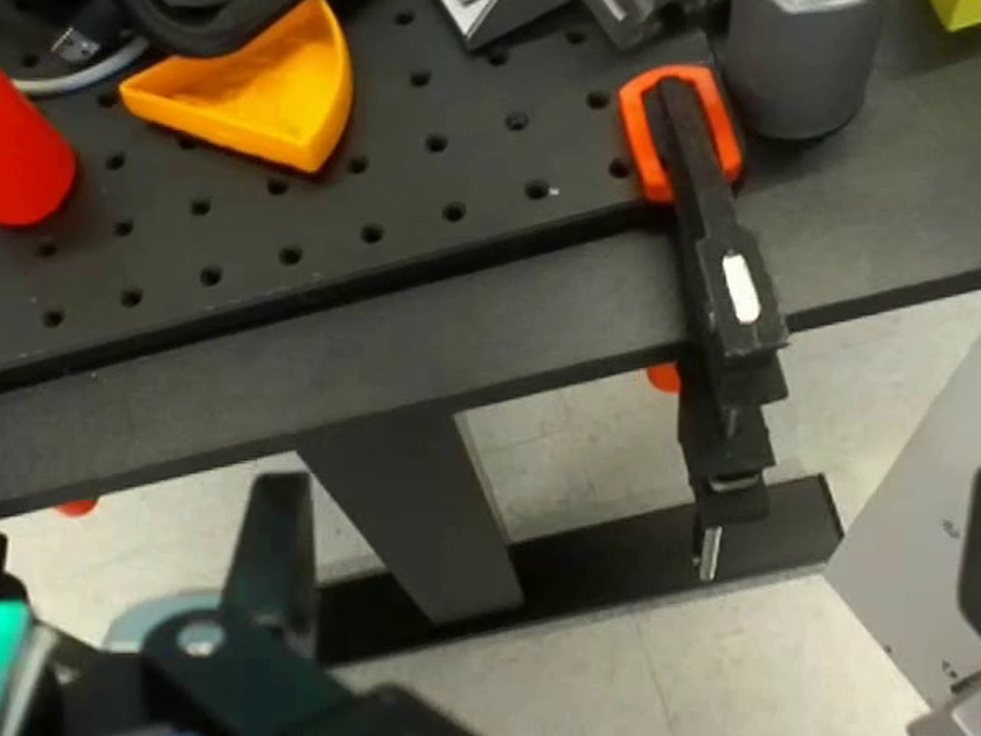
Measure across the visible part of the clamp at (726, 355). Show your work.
Physical size ~ 14.9 cm
Edges: (676, 64), (754, 518)
Apparent size = sqrt((754 - 676)**2 + (518 - 64)**2) = 461 px
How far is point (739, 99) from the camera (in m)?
0.361
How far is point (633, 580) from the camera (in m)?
1.062
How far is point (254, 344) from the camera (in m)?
0.374
